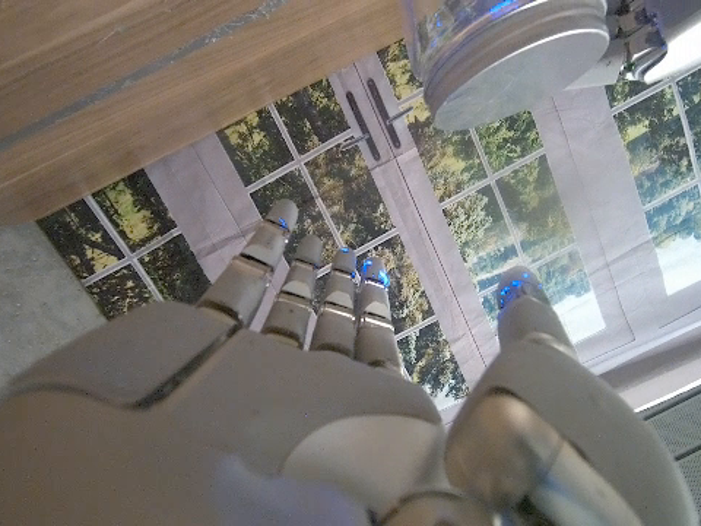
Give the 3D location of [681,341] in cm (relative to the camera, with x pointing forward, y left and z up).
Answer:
(65.9, -74.9, -16.3)

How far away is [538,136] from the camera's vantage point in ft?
2.01

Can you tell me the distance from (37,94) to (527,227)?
0.73 m

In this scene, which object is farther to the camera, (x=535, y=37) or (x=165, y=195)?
(x=165, y=195)

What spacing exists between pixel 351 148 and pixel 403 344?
389 millimetres

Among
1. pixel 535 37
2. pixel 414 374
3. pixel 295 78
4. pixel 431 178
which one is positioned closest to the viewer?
pixel 535 37

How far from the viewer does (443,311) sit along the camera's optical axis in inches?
26.87

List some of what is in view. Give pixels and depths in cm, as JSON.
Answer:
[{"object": "lid", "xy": [517, 66], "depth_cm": 13.7}]

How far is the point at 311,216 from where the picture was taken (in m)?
0.66

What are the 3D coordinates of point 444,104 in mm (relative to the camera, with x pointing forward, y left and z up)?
(152, -45, 69)

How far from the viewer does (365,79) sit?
61.4 centimetres

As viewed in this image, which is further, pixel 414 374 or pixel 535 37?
pixel 414 374

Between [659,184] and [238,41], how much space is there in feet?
2.61

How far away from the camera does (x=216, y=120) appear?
23.18 inches

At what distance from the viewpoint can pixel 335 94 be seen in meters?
0.62

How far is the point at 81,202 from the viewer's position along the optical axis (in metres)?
0.67

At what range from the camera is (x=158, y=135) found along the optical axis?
547 mm

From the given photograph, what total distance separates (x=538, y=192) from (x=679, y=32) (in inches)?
19.79
